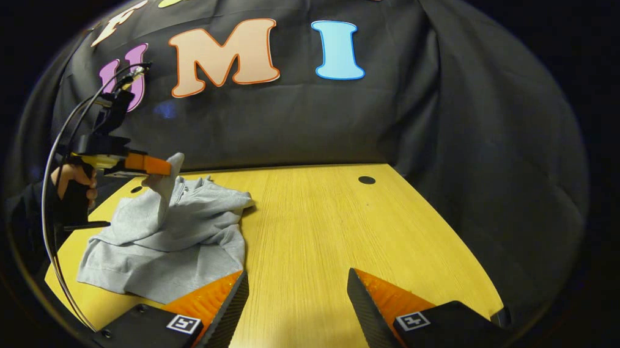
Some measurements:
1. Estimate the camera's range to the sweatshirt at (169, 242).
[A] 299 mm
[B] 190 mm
A
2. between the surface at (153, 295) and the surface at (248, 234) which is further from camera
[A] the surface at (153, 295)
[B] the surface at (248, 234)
B
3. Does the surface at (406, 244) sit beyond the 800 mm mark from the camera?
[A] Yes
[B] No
B
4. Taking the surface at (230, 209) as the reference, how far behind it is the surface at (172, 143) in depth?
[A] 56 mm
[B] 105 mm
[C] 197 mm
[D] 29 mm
C
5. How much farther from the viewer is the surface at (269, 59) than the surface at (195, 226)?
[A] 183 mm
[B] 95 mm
A
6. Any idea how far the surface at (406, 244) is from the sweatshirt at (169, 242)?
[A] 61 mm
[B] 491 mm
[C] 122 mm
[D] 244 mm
B
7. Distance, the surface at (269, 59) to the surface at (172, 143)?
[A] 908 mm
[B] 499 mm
B
